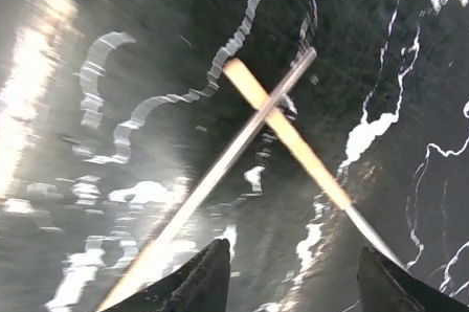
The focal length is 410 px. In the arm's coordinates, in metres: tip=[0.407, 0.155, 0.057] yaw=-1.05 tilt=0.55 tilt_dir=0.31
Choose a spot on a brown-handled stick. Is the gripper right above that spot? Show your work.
Brown-handled stick: pixel (240, 75)
Where the gripper would land: (277, 209)
Gap right in the picture ~ -0.014 m
Gap up in the picture ~ 0.060 m
Picture right, in the arm's axes = (cos(yaw), sin(yaw)) = (cos(-1.05), sin(-1.05)) = (0.498, -0.867)
Picture up, in the arm's axes = (-sin(yaw), cos(yaw)) = (0.867, 0.498)
Move = gap right * picture right + gap up * picture up = -0.014 * (0.498, -0.867) + 0.060 * (0.867, 0.498) = (0.045, 0.042) m
New position = tip + move = (0.407, 0.155) + (0.045, 0.042) = (0.452, 0.197) m
Distance to move = sqrt(0.045**2 + 0.042**2) = 0.062 m
Lined up (within 0.02 m)? 0.062 >= 0.02, so no
